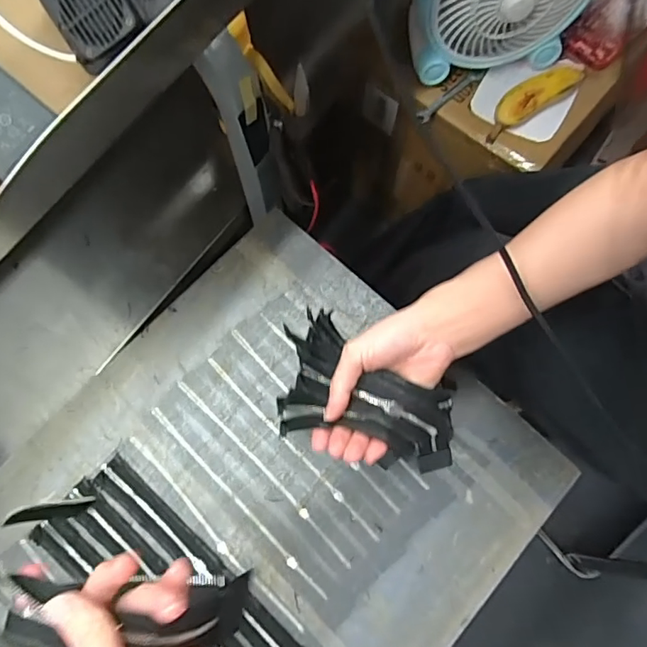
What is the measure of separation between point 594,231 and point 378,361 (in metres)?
0.182

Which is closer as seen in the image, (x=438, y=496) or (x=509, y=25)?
(x=438, y=496)

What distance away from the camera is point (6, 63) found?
13.98 inches

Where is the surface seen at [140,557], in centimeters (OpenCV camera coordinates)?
(-19.0, 24.2, 53.3)

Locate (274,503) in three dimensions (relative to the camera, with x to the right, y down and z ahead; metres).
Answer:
(-0.052, 0.190, 0.545)

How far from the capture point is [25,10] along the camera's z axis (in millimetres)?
360

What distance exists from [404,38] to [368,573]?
2.197 ft

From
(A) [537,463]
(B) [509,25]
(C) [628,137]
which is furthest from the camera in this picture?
(C) [628,137]

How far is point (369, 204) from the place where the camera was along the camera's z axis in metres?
1.151

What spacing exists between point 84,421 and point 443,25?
0.614 meters

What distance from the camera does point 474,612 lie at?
0.525 meters

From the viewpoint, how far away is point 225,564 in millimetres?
527

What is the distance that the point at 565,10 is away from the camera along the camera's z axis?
630 mm

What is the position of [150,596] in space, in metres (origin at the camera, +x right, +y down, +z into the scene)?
(-0.082, 0.129, 0.243)

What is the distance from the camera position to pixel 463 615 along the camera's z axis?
52.2 cm

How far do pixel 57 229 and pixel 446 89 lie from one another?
0.595 m

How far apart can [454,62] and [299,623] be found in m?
0.694

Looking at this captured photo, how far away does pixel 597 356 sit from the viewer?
1.545 feet

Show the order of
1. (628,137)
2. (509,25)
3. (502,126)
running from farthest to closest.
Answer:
(628,137) → (502,126) → (509,25)

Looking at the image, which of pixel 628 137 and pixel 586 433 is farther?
pixel 628 137

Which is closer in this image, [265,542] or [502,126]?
[265,542]

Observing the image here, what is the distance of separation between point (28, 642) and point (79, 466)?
318mm

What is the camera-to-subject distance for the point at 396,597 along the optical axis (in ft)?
1.693
